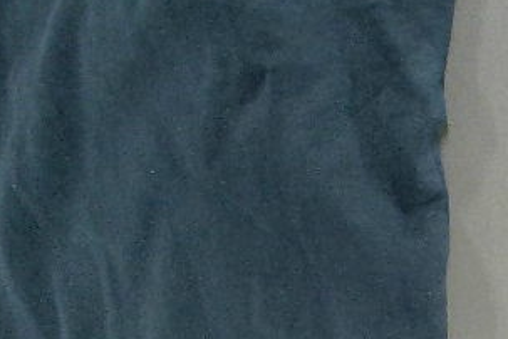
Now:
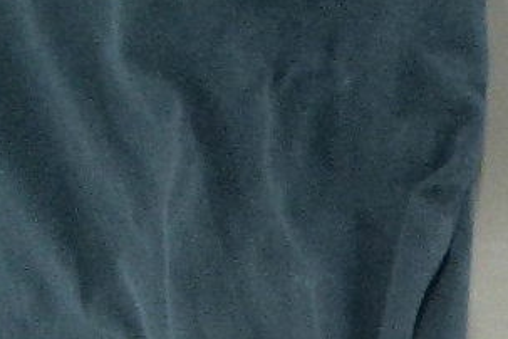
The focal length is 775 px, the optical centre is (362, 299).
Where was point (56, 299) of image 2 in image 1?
out of view
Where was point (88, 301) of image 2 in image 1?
out of view
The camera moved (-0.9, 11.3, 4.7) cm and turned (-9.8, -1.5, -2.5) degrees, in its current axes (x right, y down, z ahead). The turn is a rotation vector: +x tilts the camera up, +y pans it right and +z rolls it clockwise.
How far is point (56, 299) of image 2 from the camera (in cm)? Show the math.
Match in image 1: out of view, so can't triangulate
Depth by eye ~ 28.2 cm
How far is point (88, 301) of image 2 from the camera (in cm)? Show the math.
Match in image 1: out of view, so can't triangulate
Depth by eye ~ 27.7 cm
